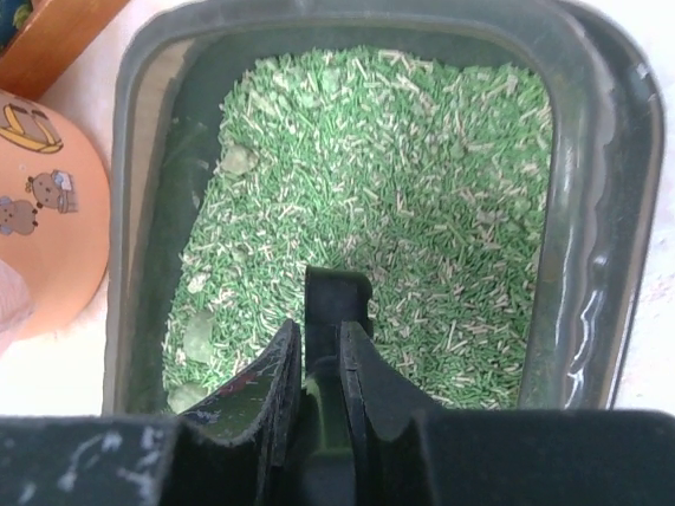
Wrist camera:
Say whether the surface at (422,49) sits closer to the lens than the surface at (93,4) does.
yes
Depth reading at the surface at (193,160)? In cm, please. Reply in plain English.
Depth: 29.7 cm.
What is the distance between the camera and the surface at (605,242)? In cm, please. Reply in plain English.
16.4 cm.
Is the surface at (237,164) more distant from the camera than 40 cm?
no
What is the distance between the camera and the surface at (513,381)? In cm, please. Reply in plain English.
Its depth is about 22.2 cm.
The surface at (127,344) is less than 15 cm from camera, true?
no
